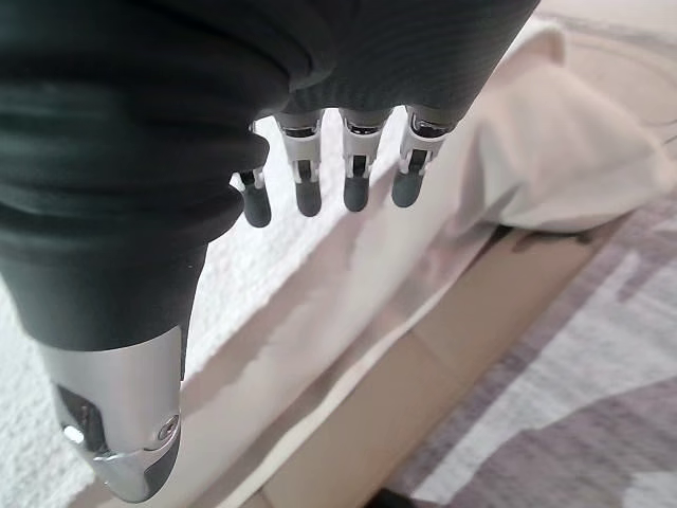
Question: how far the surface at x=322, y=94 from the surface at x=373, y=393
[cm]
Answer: 33.6 cm

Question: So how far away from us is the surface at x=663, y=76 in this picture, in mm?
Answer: 830 mm

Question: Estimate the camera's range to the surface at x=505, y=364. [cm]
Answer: 60.9 cm

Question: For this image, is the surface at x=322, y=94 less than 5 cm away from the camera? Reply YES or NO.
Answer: NO

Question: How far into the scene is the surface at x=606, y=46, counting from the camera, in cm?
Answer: 91.9 cm

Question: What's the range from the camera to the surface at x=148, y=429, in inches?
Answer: 2.9 in

